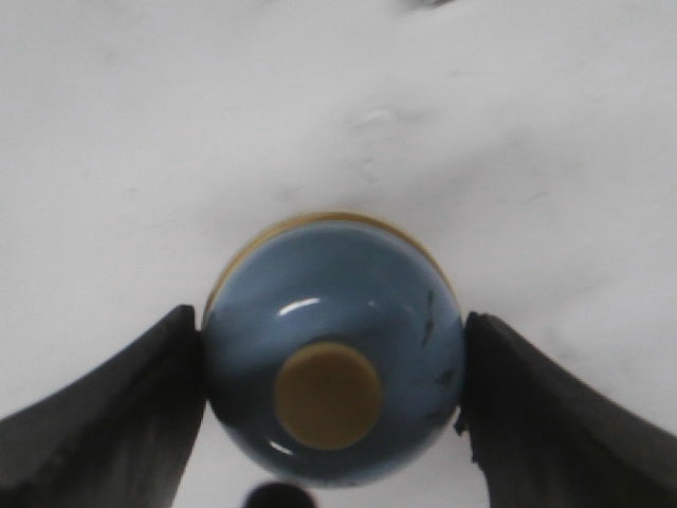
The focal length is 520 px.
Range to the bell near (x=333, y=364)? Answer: Somewhere near 94 mm.
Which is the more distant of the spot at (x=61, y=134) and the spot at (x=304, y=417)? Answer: I'd go with the spot at (x=61, y=134).
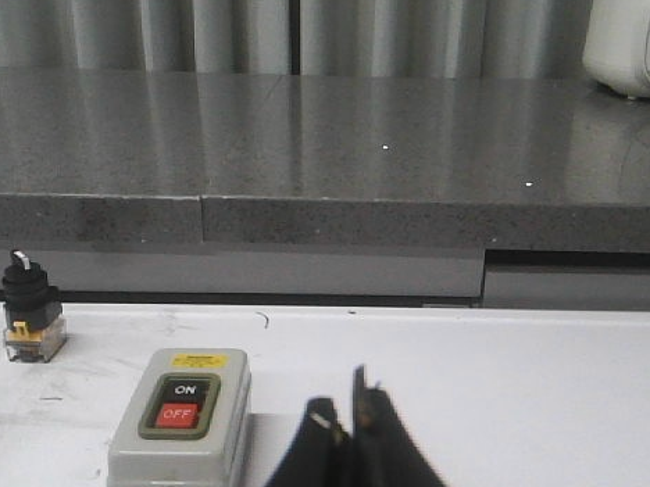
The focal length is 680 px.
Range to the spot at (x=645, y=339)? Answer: Somewhere near 513 mm.
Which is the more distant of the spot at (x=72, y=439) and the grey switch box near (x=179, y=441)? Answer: I'd go with the spot at (x=72, y=439).
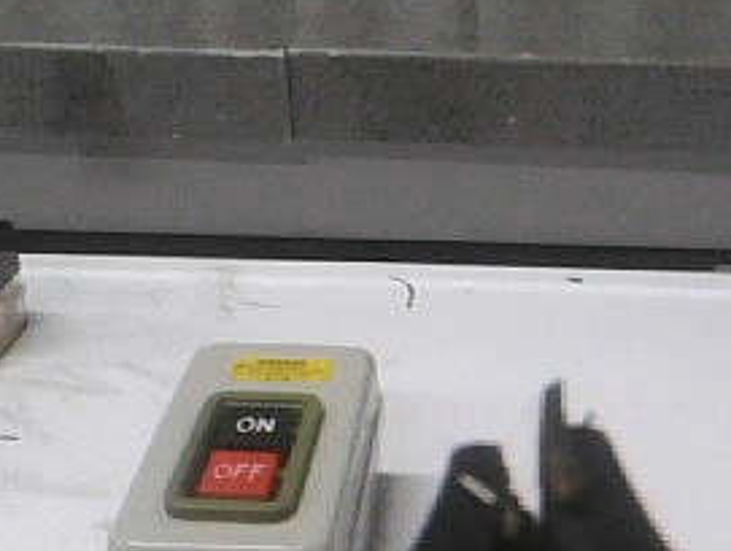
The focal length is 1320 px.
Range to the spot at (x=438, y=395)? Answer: Somewhere near 474 mm.
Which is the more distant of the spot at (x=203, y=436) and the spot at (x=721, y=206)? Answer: I'd go with the spot at (x=721, y=206).
